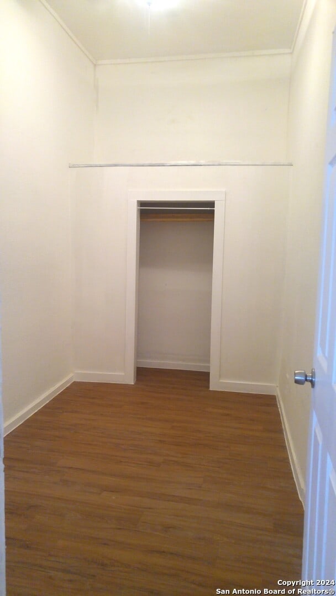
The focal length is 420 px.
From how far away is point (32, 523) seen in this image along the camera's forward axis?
7.20 feet

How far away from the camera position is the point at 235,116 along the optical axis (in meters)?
4.59

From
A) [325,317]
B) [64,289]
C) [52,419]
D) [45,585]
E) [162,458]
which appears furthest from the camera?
[64,289]

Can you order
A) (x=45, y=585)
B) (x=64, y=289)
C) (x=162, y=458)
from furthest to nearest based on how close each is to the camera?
(x=64, y=289)
(x=162, y=458)
(x=45, y=585)

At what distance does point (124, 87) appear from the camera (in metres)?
4.75

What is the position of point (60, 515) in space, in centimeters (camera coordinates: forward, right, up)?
(227, -58, -117)

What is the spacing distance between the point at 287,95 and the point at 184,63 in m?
1.17

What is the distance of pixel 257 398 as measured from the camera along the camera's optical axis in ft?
13.4

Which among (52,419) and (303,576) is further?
(52,419)

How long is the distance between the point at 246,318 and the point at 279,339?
37 cm

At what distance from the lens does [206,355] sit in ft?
16.2

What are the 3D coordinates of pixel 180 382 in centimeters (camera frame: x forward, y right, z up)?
(452, 13, -90)

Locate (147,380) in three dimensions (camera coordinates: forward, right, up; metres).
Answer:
(4.54, -0.22, -0.89)

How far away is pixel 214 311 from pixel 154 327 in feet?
3.51

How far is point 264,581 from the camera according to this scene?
6.08 ft

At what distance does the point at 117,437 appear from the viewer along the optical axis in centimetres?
317

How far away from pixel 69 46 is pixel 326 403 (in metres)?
4.18

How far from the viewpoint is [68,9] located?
12.1ft

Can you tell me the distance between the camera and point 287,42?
13.9 feet

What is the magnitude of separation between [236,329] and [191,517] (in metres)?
2.17

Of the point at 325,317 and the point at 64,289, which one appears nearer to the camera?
the point at 325,317

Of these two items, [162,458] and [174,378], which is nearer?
[162,458]

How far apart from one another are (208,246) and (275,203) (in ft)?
3.44
